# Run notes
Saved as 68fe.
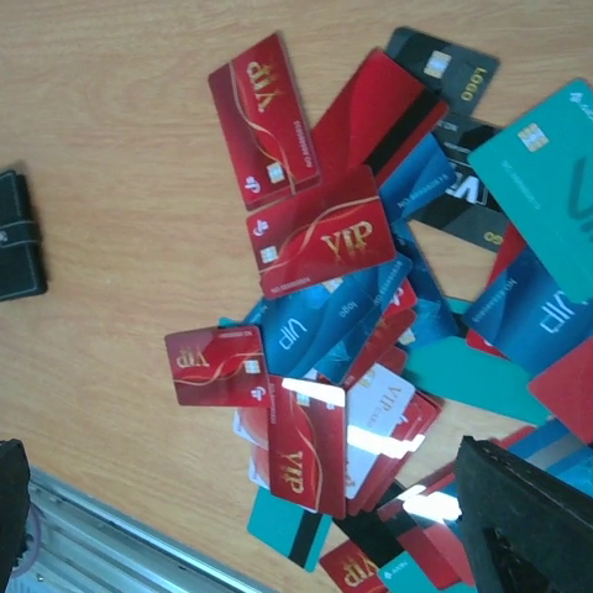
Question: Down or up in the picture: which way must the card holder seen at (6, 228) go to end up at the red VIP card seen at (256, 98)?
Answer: up

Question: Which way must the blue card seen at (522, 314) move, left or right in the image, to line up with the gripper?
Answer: left

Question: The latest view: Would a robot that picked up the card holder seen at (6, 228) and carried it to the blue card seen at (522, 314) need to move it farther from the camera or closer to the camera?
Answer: closer

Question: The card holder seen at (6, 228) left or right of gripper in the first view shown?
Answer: left

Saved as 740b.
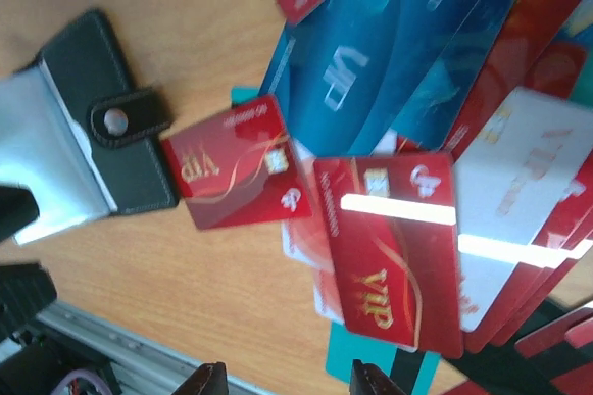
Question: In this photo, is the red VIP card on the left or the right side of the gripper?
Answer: left

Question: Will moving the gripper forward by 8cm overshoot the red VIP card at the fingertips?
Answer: no

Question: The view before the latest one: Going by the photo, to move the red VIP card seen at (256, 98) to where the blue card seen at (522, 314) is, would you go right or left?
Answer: right

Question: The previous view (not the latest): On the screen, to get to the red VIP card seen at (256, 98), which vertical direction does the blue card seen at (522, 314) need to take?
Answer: up

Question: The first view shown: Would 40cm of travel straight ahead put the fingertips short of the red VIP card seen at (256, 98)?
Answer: no

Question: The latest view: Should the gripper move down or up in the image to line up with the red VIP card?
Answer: up

